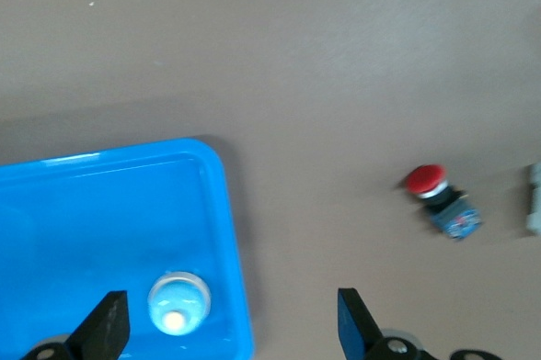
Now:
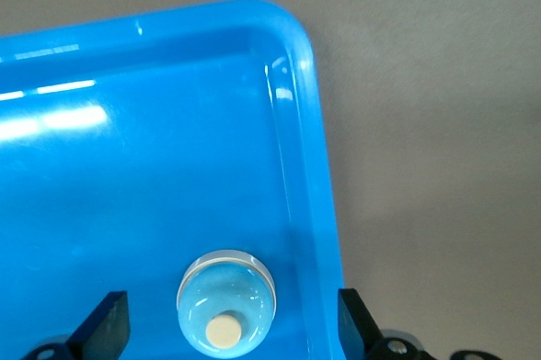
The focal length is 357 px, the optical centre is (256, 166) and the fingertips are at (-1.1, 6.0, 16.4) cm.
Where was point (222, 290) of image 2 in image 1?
[173, 297]
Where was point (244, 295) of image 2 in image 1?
[186, 300]
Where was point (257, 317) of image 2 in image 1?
[194, 312]
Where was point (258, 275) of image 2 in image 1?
[196, 288]
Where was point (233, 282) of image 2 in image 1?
[180, 292]
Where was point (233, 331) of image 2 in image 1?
[179, 320]
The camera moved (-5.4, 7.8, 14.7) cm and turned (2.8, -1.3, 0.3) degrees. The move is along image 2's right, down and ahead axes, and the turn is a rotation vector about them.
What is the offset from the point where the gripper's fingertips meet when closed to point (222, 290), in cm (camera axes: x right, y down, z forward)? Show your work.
Match in image 1: (173, 297)
Lens distortion: small
Corrected for the turn = (173, 297) rotated by (-2.8, 1.3, -0.3) degrees = (181, 317)
Parallax in x = 181 − 222 = -41 px
Pixels from centre = 181 − 256 = -75 px
Depth = (focal length × move right − pixels from centre × move ahead) ÷ parallax = (357 × (-5.4) − (-75) × 14.7) ÷ (-41) = (-1927.8 − (-1102.5)) ÷ (-41) = -825.3 ÷ (-41) = 20.1 cm
Right of the camera = (x − centre x) × depth ÷ focal length = (222 − 256) × 20.1 ÷ 357 = -1.9 cm
Down from the camera = (y − centre y) × depth ÷ focal length = (290 − 166) × 20.1 ÷ 357 = 7.0 cm
From the fingertips = (right, down, depth) − fingertips = (-1.9, 7.0, 20.1) − (-1.1, 6.0, 16.4) = (-0.8, 1.0, 3.7) cm
Is that point where the fingertips would close? no
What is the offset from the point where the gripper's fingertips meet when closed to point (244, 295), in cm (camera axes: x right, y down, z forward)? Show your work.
Match in image 1: (186, 300)
Lens distortion: small
Corrected for the turn = (186, 300) rotated by (-2.8, 1.3, -0.3) degrees = (194, 320)
Parallax in x = 194 − 244 = -50 px
Pixels from centre = 194 − 256 = -62 px
Depth = (focal length × move right − pixels from centre × move ahead) ÷ parallax = (357 × (-5.4) − (-62) × 14.7) ÷ (-50) = (-1927.8 − (-911.4)) ÷ (-50) = -1016.4 ÷ (-50) = 20.3 cm
Right of the camera = (x − centre x) × depth ÷ focal length = (244 − 256) × 20.3 ÷ 357 = -0.7 cm
Down from the camera = (y − centre y) × depth ÷ focal length = (295 − 166) × 20.3 ÷ 357 = 7.3 cm
From the fingertips = (right, down, depth) − fingertips = (-0.7, 7.3, 20.3) − (-1.1, 6.0, 16.4) = (0.4, 1.3, 3.9) cm
Is that point where the fingertips would close? no
